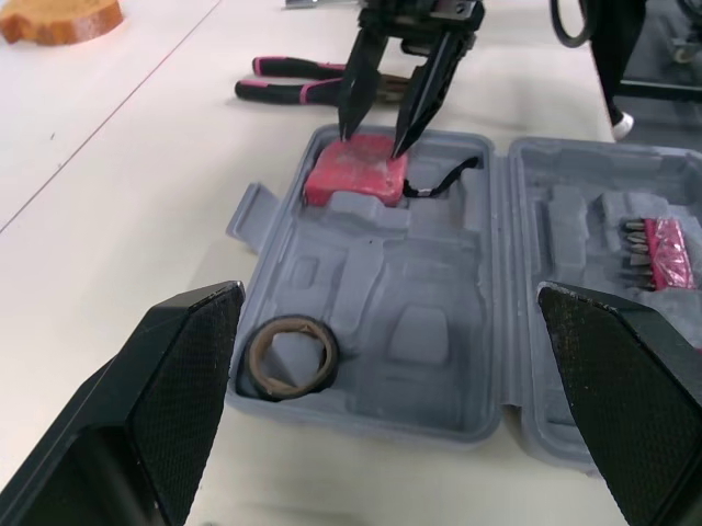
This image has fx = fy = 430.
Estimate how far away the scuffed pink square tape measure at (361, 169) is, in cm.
26.4
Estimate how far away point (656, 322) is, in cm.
7.1
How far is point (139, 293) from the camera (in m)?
0.23
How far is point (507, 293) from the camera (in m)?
0.21
